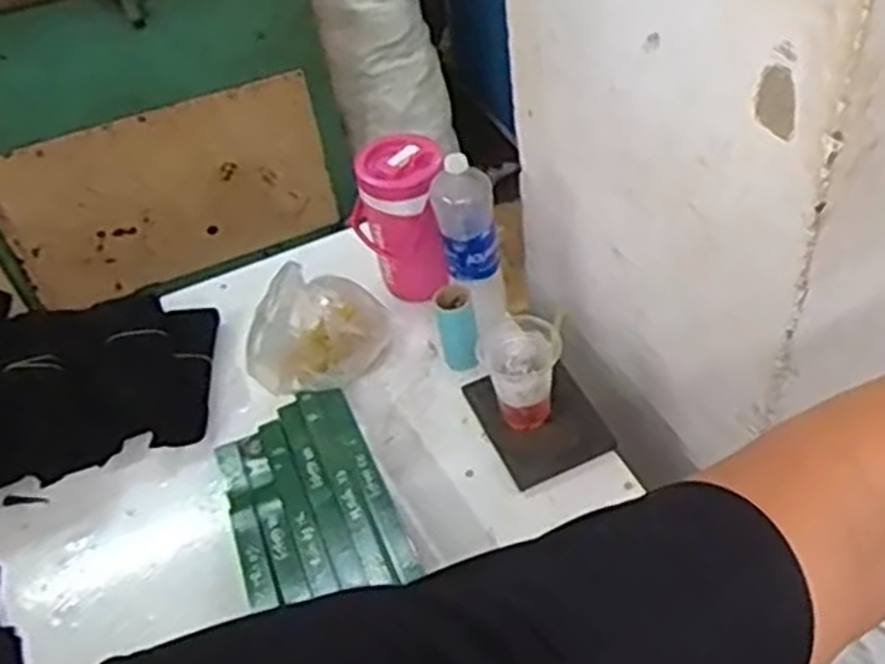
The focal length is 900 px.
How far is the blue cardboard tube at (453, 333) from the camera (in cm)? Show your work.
Endpoints: (448, 284), (465, 371)
Physical span ≈ 13.4 cm
Span in pixels = √((465 − 448)² + (371 − 284)²) = 89 px
Distance from the camera = focal length × physical span ÷ span in pixels = 900 × 13.4 ÷ 89 = 135.5 cm
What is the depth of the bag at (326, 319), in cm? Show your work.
Endpoints: (249, 329), (391, 329)
Physical span ≈ 21.4 cm
Span in pixels = 391 − 249 = 142 px
Distance from the camera = focal length × physical span ÷ span in pixels = 900 × 21.4 ÷ 142 = 135.6 cm
